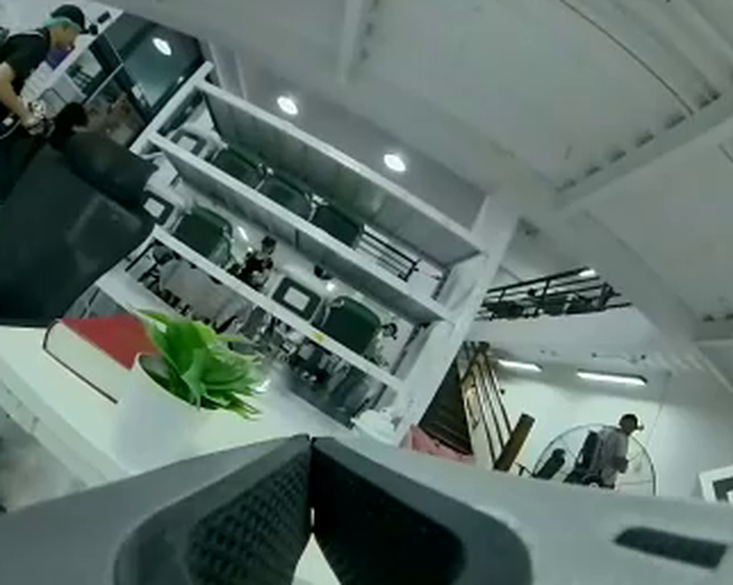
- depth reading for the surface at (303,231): 1.62 m
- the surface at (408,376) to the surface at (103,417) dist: 1.85 m
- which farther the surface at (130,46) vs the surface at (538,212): The surface at (130,46)
